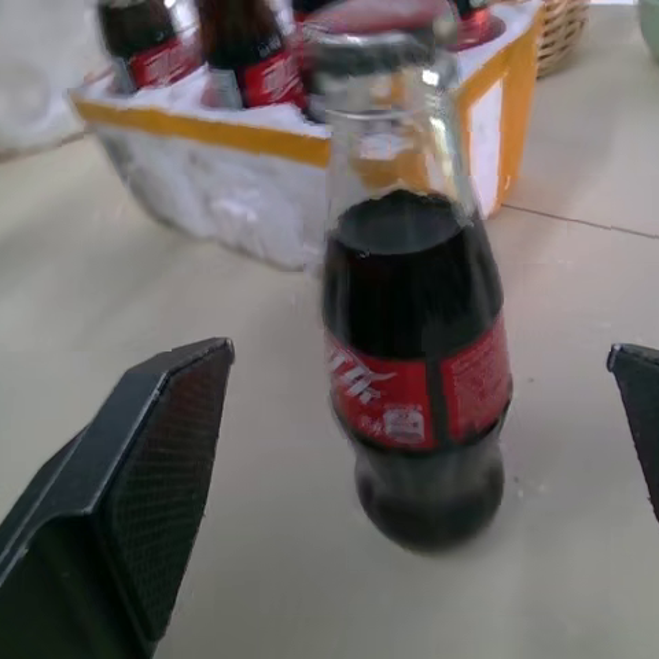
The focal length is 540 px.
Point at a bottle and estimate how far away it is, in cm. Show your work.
Location: (412, 294)
Endpoints: (323, 288), (497, 270)
Size in pixels = sqrt((497 - 323)**2 + (288 - 270)**2) = 175 px
Actual size ~ 4.6 cm
Distance from the camera = focal length * actual size / size in pixels = 540 * 4.6 / 175 = 14.2 cm
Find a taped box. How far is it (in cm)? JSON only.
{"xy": [232, 177], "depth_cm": 29.8}
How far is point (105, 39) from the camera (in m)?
0.32
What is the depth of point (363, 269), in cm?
13.2
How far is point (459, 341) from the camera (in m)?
0.14
